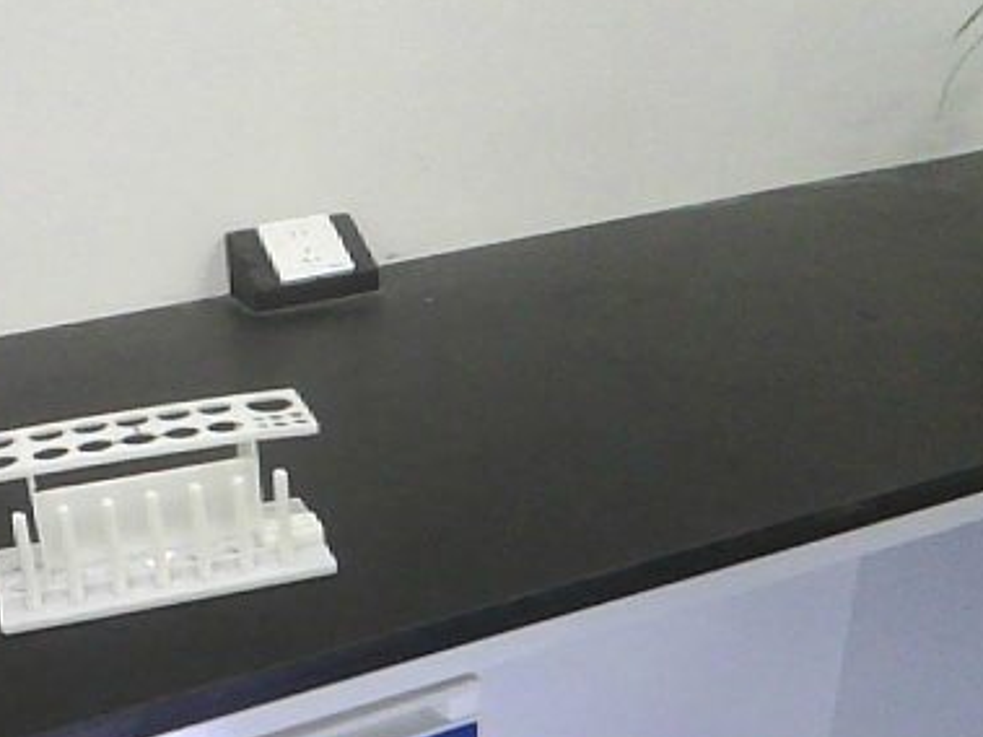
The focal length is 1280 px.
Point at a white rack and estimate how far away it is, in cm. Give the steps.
Pixel: (172, 533)
Edges: (136, 407), (170, 604)
Apparent size = √((170 - 136)² + (604 - 407)²) = 200 px
Actual size ≈ 13.5 cm
Depth = focal length · actual size / apparent size = 1280 · 13.5 / 200 = 86.4 cm
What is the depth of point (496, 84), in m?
1.426
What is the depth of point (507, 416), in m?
1.036
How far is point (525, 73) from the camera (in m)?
1.434
